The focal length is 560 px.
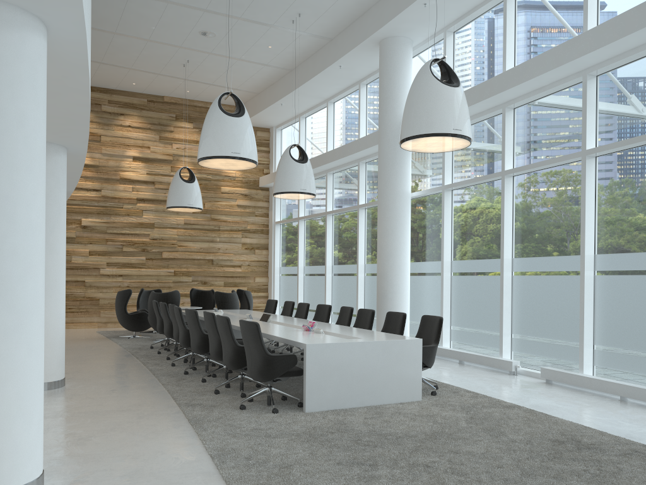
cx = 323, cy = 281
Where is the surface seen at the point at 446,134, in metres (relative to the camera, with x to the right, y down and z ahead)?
(1.43, -1.69, 6.45)

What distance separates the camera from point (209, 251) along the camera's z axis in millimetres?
16835

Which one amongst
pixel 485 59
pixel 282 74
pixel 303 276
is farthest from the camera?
pixel 303 276

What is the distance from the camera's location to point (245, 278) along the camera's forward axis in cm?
1730

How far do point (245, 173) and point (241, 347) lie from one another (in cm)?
1146

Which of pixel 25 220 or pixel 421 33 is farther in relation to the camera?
pixel 421 33

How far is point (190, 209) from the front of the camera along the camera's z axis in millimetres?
13557

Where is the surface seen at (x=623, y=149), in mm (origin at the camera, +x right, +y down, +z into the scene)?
(3831, -1680, 7130)

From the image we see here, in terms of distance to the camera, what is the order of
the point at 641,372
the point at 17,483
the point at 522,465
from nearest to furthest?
the point at 17,483 → the point at 522,465 → the point at 641,372

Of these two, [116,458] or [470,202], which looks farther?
[470,202]

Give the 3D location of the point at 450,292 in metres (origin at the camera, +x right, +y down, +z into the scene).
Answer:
(2.39, 0.21, 10.48)

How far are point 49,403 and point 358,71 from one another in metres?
9.70

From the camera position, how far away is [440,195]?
35.4 ft

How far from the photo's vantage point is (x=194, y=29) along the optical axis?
11.9 m

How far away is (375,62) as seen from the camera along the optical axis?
478 inches

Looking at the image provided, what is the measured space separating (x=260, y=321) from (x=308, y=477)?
508cm

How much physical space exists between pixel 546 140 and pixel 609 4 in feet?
6.20

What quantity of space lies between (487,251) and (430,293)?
1.79m

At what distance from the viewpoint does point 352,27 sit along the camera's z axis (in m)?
11.5

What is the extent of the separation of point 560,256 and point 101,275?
12212 mm

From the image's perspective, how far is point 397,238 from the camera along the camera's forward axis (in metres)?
10.9

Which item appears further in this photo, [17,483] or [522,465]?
[522,465]

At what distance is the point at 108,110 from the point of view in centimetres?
1563
